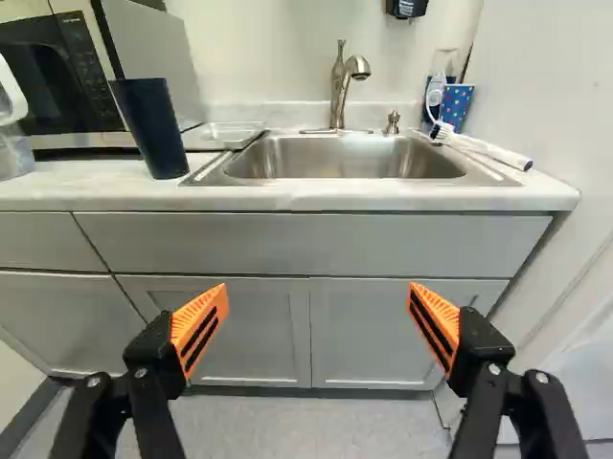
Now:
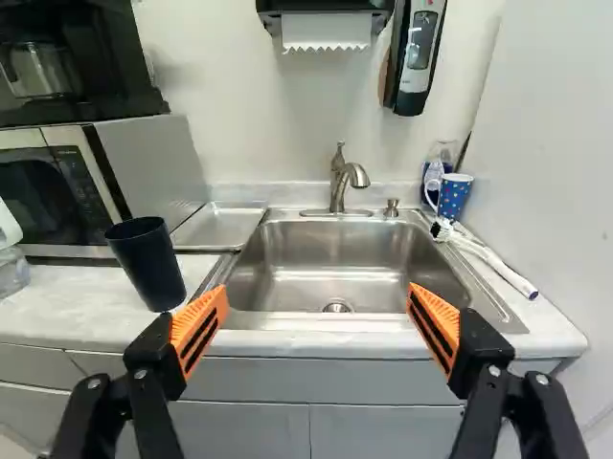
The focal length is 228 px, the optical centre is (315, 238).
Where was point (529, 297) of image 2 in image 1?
[523, 170]
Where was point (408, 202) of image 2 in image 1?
[409, 124]
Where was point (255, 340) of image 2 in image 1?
[255, 194]
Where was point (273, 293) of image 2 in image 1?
hidden
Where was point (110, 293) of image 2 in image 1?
[115, 171]
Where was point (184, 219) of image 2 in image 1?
[184, 128]
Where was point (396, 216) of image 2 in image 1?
[396, 133]
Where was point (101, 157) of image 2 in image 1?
[103, 26]
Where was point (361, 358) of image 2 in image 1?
[359, 211]
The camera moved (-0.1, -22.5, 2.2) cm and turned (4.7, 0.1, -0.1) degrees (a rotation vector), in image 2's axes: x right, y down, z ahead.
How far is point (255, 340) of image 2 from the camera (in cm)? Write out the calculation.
In image 1: (255, 194)
Lens distortion: small
Without the rotation = (255, 194) rotated by (-4.7, -0.1, 0.1) degrees = (255, 213)
Shift in y = 213 - 340 = -127 px
Pixels from centre = 213 - 238 = -25 px
Depth = (focal length * move down - pixels from centre * move ahead) / shift = (228 * (-22.5) - (-25) * 2.2) / (-127) = (-5130 - (-55)) / (-127) = -5075 / (-127) = 40.0 cm
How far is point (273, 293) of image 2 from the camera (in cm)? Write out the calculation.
In image 1: hidden, so can't triangulate
Depth: about 76.6 cm
